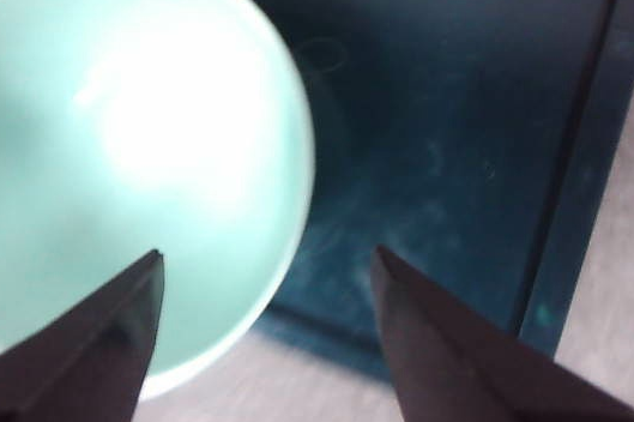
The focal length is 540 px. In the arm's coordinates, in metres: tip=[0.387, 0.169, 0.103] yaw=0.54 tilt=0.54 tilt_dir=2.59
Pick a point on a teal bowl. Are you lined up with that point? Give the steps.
Teal bowl: at (102, 110)
Spot straight below the gripper: (283, 258)
Error right in the picture ≈ -0.079 m
Error up in the picture ≈ 0.046 m
Picture right, in the arm's axes = (cos(yaw), sin(yaw)) = (cos(0.54), sin(0.54)) = (0.858, 0.514)
Picture up, in the arm's axes = (-sin(yaw), cos(yaw)) = (-0.514, 0.858)
Move = error right × picture right + error up × picture up = -0.079 × (0.858, 0.514) + 0.046 × (-0.514, 0.858) = (-0.091, -0.001) m
New position = tip + move = (0.387, 0.169) + (-0.091, -0.001) = (0.296, 0.168) m
Length of the move = √((-0.091)² + (-0.001)²) = 0.091 m
Lined up (within 0.02 m)? 0.091 ≥ 0.02, so no
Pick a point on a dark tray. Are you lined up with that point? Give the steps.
Dark tray: at (459, 30)
Spot straight below the gripper: (283, 258)
Error right in the picture ≈ 0.048 m
Error up in the picture ≈ 0.073 m
Picture right, in the arm's axes = (cos(yaw), sin(yaw)) = (cos(0.54), sin(0.54)) = (0.858, 0.514)
Picture up, in the arm's axes = (-sin(yaw), cos(yaw)) = (-0.514, 0.858)
Move = error right × picture right + error up × picture up = 0.048 × (0.858, 0.514) + 0.073 × (-0.514, 0.858) = (0.004, 0.087) m
New position = tip + move = (0.387, 0.169) + (0.004, 0.087) = (0.391, 0.256) m
Length of the move = √(0.004² + 0.087²) = 0.087 m
Lined up (within 0.02 m)? 0.087 ≥ 0.02, so no
